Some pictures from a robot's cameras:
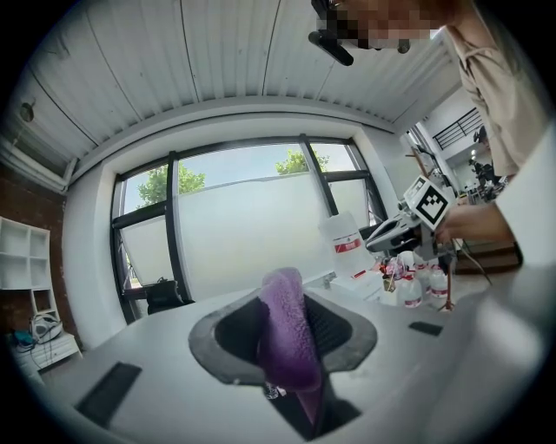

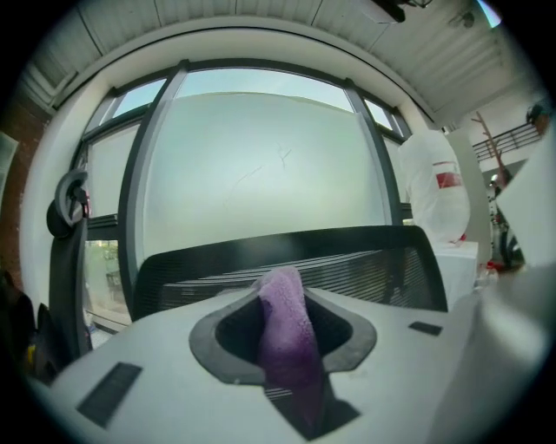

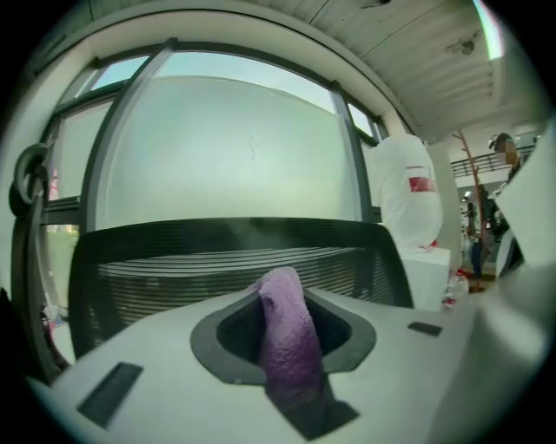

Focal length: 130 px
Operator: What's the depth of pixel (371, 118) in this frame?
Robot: 1.43 m
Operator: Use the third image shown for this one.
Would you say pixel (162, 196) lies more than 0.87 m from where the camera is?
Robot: no
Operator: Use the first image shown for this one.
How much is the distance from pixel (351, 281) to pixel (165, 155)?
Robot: 2.35 m
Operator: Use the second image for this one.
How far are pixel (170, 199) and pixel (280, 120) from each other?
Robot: 0.83 m
